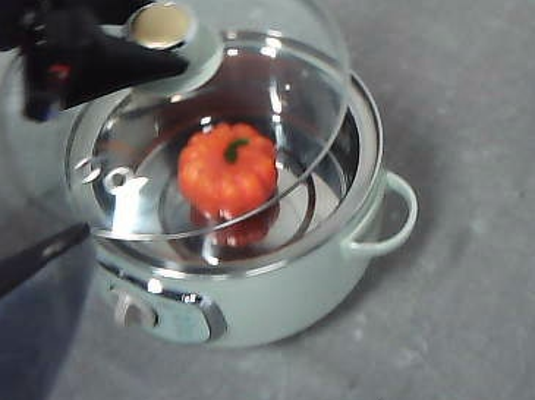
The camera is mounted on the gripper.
1. Lateral shift needed to align the end effector with the pumpkin at (226, 170)? Measure in centimetres.
left 7.9
2. Is the gripper going to be short of the pumpkin at (226, 170) even after moving 20 centimetres in the direction it points? (yes/no)
yes
